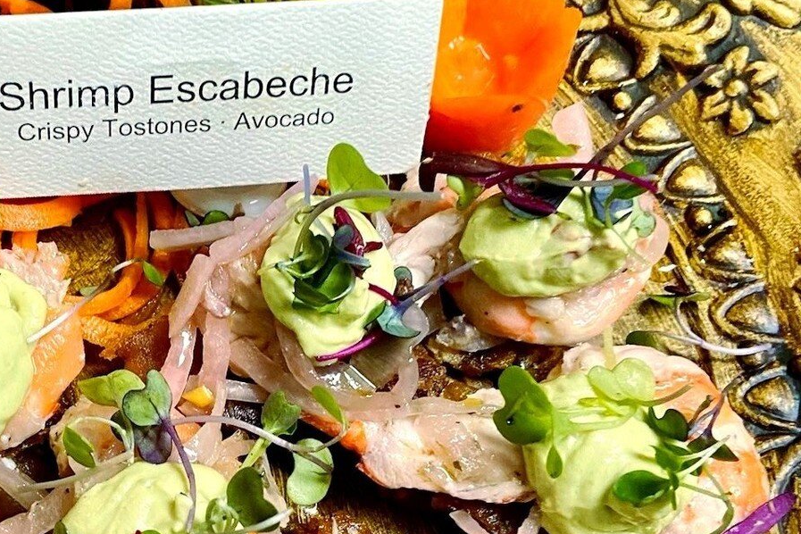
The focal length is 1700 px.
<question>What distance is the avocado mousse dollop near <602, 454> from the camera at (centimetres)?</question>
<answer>25.3 cm.</answer>
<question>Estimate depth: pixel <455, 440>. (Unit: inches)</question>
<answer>That's 10.5 in.</answer>
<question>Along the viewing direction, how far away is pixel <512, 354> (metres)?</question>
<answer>About 0.281 m.</answer>
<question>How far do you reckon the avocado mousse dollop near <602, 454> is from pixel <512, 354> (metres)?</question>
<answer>My estimate is 0.033 m.</answer>
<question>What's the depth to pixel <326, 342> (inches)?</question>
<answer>Close to 10.4 in.</answer>
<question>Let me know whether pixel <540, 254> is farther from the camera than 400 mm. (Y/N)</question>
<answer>N.</answer>
